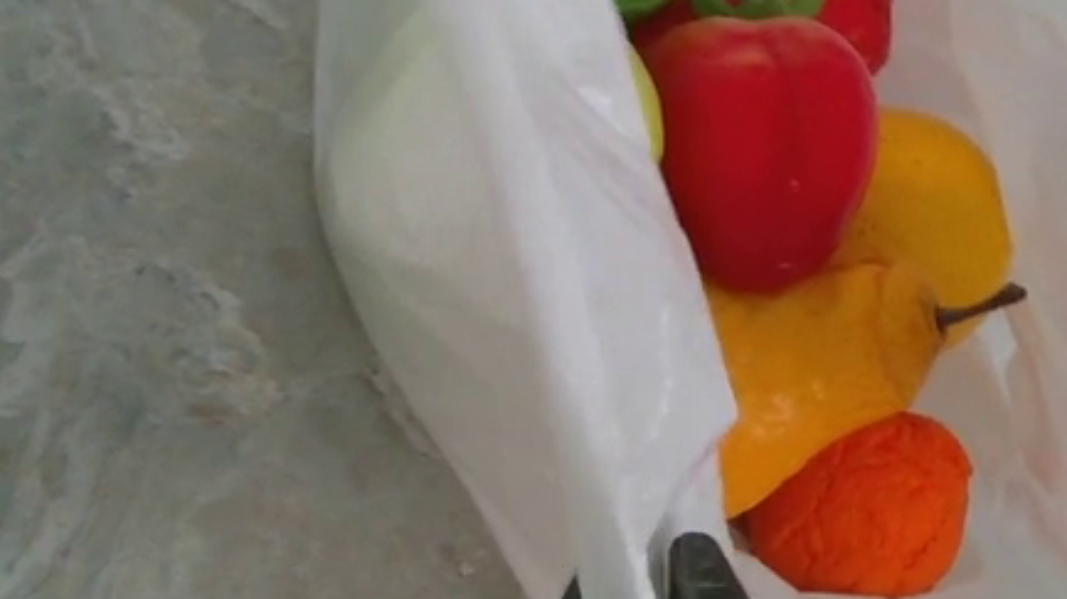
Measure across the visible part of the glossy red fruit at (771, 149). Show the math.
Real size: about 6.1 cm
Endpoints: (750, 21), (794, 281)
Apparent size = sqrt((794 - 750)^2 + (281 - 21)^2) = 264 px
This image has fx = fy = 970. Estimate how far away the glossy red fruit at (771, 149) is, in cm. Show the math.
Depth = focal length * real size / apparent size = 970 * 6.1 / 264 = 22.4 cm
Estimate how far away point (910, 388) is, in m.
0.224
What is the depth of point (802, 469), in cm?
24.6
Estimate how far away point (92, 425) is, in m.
0.163
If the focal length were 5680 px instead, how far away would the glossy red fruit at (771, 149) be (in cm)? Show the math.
Depth = focal length * real size / apparent size = 5680 * 6.1 / 264 = 131.2 cm
